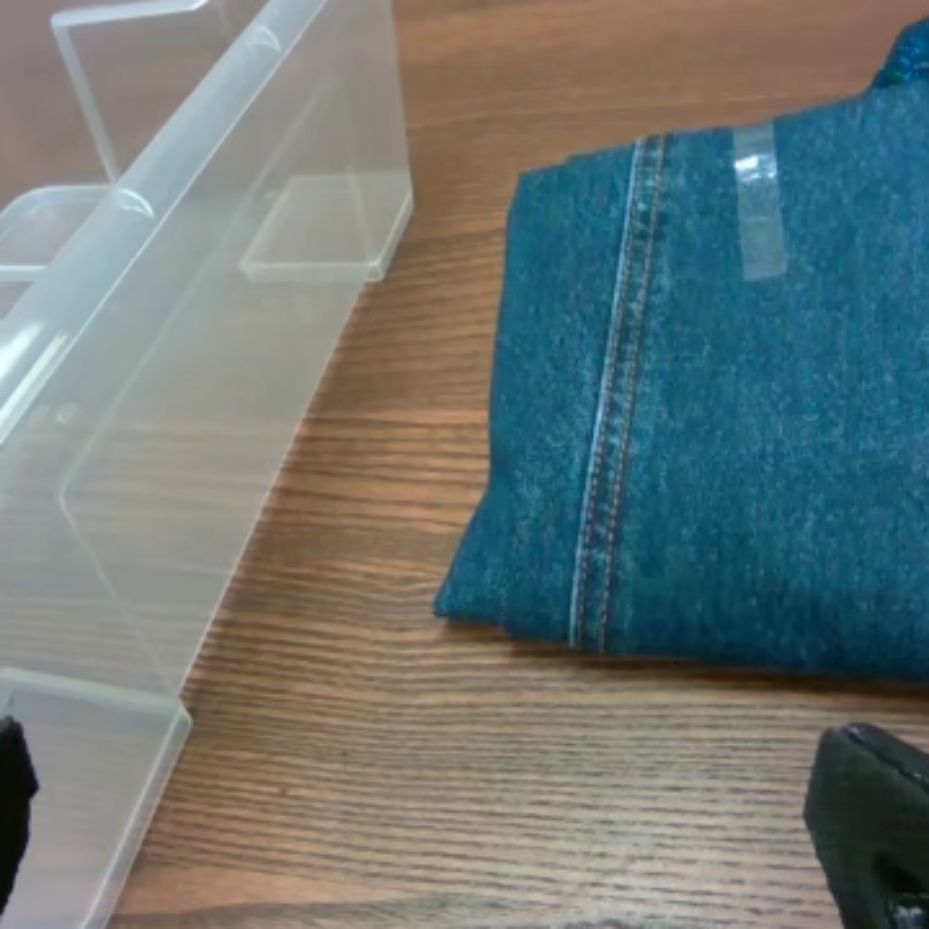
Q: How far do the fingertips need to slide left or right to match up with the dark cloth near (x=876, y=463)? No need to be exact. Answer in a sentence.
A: The arm's lateral step to align the jaws with the dark cloth near (x=876, y=463) is 11 centimetres to the right.
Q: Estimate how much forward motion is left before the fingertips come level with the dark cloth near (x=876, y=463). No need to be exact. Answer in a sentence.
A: Depth-wise, along the approach, the dark cloth near (x=876, y=463) lies in front of the fingers by 12 centimetres.
